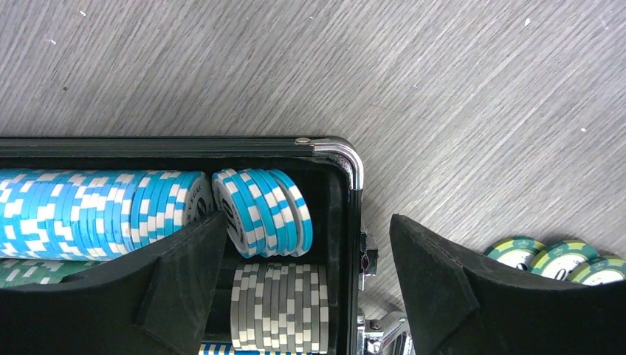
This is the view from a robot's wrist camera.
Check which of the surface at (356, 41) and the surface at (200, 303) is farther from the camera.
the surface at (356, 41)
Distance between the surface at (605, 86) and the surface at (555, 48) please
about 3.0 cm
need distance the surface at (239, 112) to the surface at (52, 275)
about 11.2 cm
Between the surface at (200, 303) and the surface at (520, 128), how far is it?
about 15.9 cm
